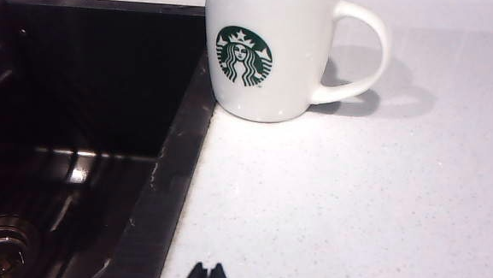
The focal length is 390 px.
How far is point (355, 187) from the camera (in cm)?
22.5
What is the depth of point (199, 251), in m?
0.192
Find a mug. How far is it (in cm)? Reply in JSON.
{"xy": [275, 2], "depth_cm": 21.1}
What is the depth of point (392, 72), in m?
0.328
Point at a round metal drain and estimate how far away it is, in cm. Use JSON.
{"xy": [3, 246], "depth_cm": 44.0}
